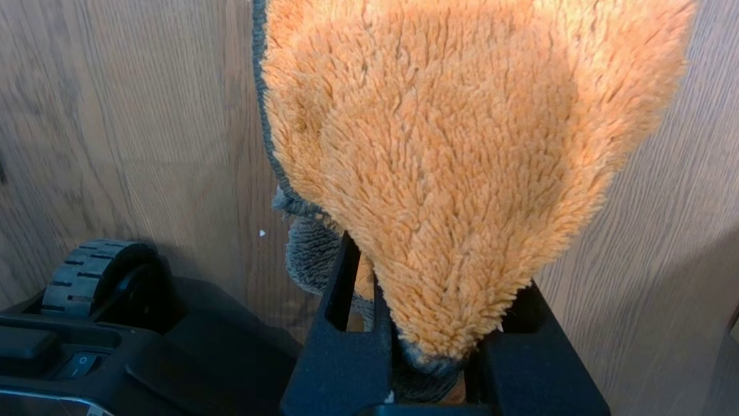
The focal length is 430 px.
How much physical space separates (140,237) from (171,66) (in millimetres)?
217

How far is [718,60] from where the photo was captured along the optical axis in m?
0.364

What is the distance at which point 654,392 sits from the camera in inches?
20.82

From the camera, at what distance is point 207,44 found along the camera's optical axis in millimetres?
417

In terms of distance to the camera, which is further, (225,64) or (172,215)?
(172,215)

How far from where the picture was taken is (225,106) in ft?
1.457

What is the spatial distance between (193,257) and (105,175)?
0.443 feet

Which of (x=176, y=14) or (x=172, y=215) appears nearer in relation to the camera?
(x=176, y=14)

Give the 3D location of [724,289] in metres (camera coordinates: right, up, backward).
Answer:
(0.397, -0.091, -0.458)

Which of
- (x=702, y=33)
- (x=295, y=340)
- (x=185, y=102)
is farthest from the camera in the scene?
(x=295, y=340)

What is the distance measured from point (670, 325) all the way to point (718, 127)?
9.30 inches

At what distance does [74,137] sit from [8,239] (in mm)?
188

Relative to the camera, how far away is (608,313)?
480mm

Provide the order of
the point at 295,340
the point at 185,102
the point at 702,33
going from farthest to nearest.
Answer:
1. the point at 295,340
2. the point at 185,102
3. the point at 702,33

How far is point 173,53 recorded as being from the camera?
42.7 centimetres

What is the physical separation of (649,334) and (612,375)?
7.2 centimetres

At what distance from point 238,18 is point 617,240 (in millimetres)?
439

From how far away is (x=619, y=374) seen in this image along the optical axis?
519 millimetres

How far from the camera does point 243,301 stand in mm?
548

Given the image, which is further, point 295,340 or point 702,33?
point 295,340

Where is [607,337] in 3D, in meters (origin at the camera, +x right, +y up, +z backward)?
(0.284, -0.155, -0.495)

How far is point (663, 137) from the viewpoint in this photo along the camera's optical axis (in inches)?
15.55

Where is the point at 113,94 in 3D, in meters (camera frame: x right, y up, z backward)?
(-0.269, 0.118, -0.457)
